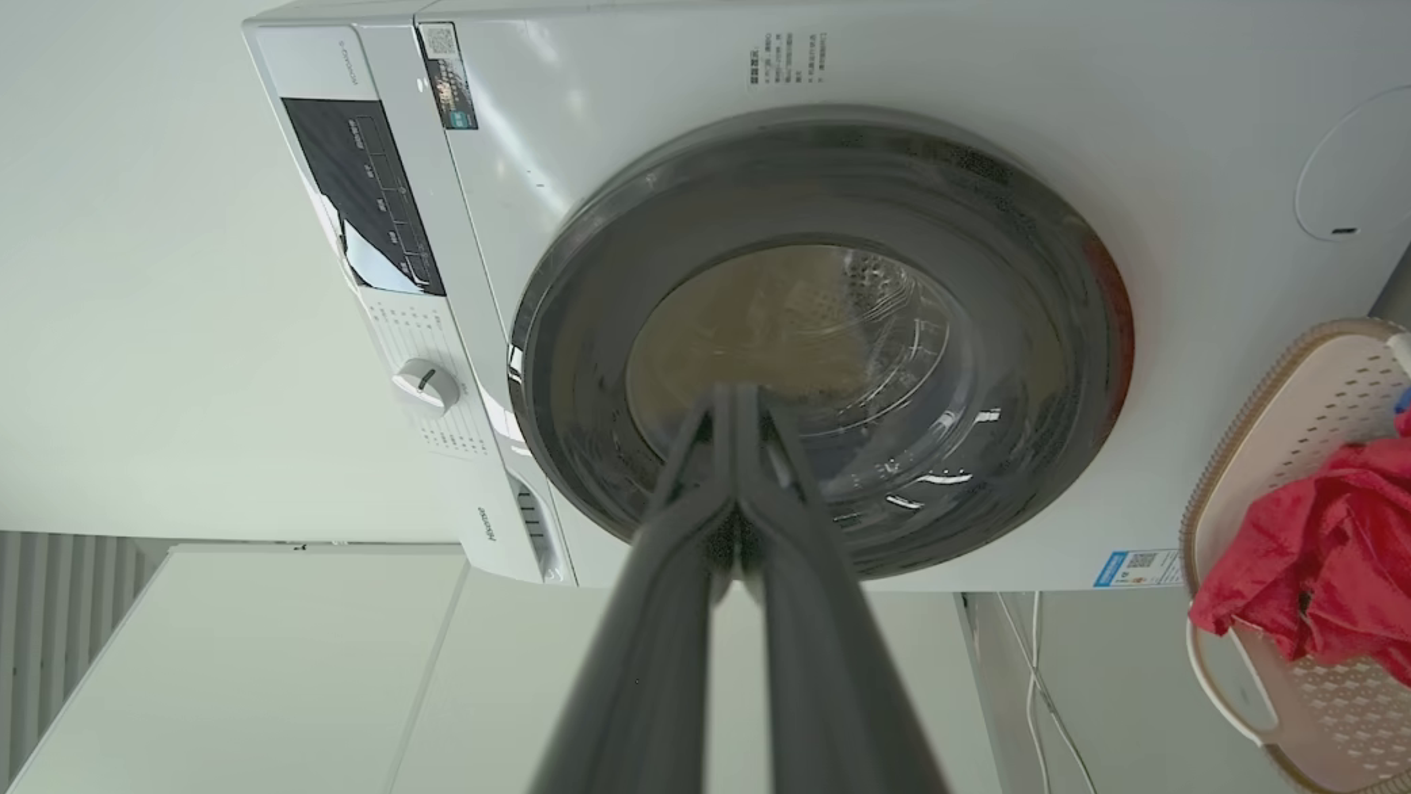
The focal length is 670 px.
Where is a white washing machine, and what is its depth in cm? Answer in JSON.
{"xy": [964, 175], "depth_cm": 40.4}
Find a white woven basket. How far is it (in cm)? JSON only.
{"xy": [1361, 737], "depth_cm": 45.0}
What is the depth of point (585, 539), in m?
0.71
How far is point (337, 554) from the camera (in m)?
1.70
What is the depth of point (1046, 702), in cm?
121.5
